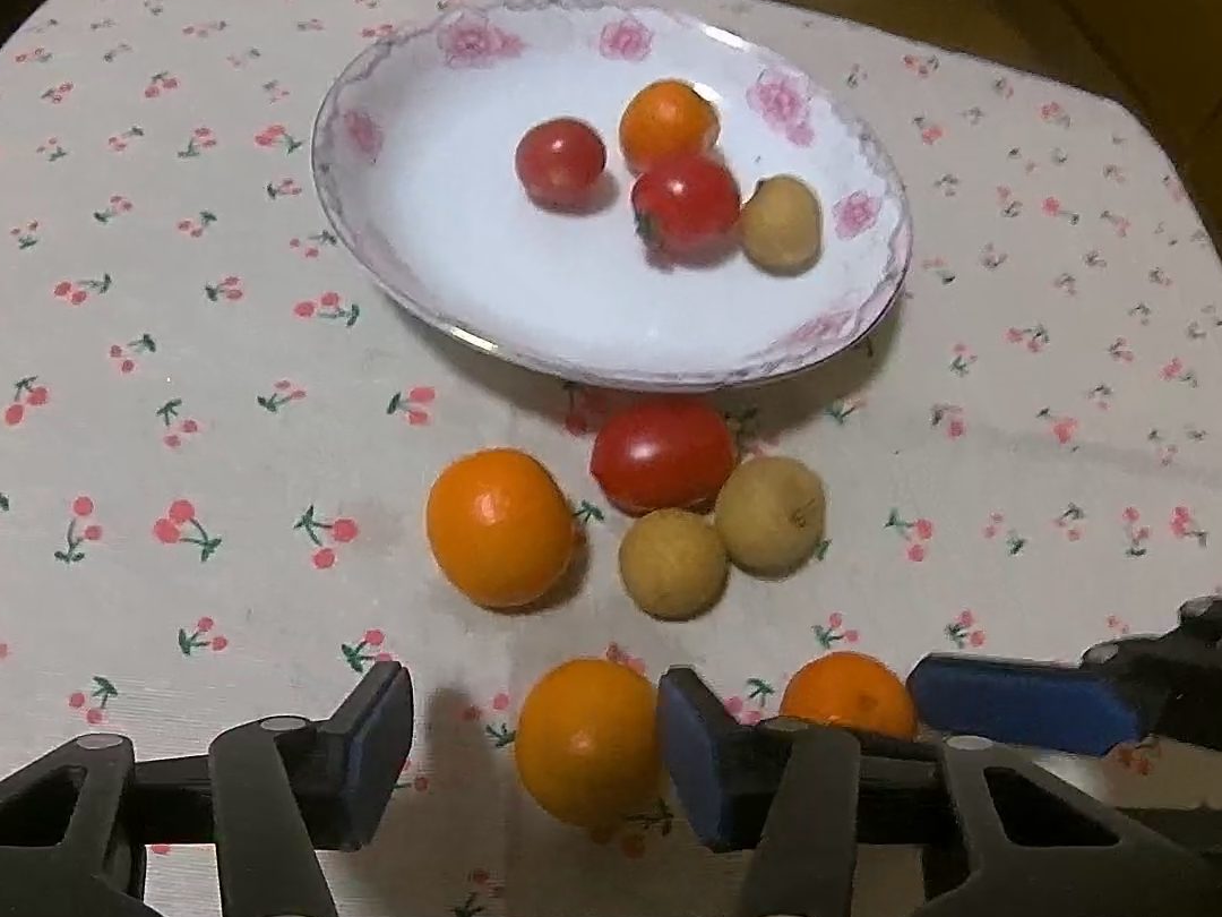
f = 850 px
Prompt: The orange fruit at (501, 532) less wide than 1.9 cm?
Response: no

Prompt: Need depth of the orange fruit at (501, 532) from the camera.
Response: 18.5 cm

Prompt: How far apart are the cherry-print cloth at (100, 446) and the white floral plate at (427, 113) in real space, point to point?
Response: 15.3 cm

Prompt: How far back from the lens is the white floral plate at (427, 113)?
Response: 26.6 cm

